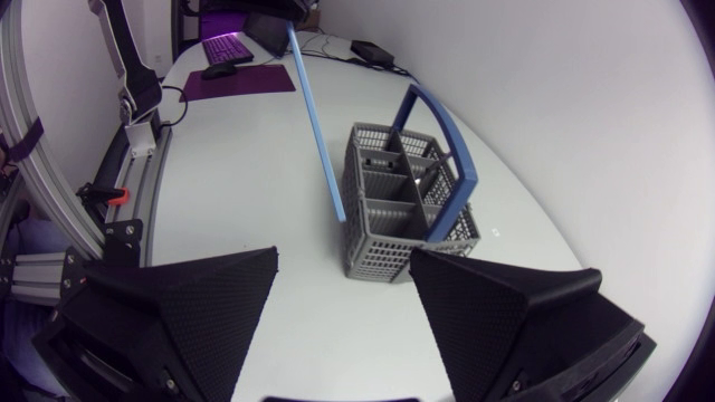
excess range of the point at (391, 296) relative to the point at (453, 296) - 25.8 centimetres
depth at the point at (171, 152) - 43.3 centimetres
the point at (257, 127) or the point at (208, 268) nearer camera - The point at (208, 268)
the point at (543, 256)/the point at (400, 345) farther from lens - The point at (543, 256)
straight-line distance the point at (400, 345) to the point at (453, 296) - 27.1 centimetres
